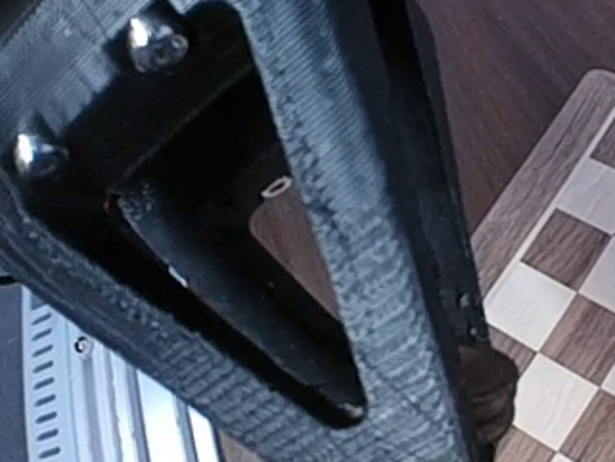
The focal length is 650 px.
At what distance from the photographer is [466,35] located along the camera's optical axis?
0.375 meters

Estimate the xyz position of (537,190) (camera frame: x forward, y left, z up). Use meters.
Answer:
(0.283, -0.104, 0.018)

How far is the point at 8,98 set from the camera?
0.073 metres

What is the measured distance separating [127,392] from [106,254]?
0.293 meters

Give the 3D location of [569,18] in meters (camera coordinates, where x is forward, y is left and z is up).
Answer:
(0.351, -0.155, 0.127)

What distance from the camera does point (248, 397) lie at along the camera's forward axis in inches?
2.95

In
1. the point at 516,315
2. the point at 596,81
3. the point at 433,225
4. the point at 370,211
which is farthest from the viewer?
the point at 596,81

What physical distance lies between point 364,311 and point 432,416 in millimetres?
14

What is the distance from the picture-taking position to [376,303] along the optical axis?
6.8 centimetres

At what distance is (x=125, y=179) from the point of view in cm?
8.5

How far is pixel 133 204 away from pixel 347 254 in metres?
0.036

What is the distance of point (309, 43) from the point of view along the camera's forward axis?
2.45 inches

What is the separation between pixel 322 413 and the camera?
0.245 feet

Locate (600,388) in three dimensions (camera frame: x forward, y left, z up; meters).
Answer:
(0.232, -0.112, -0.064)

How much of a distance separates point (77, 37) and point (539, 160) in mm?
259

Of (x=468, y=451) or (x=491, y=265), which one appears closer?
(x=468, y=451)

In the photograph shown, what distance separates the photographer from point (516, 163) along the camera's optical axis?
32.1 cm

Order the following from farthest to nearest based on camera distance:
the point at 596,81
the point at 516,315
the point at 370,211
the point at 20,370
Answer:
the point at 20,370 > the point at 596,81 > the point at 516,315 > the point at 370,211

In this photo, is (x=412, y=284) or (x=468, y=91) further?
(x=468, y=91)

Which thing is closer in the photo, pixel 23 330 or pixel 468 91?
pixel 468 91

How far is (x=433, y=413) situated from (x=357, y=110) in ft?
0.109

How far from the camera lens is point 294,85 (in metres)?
0.064

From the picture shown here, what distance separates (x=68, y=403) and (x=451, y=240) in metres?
0.328
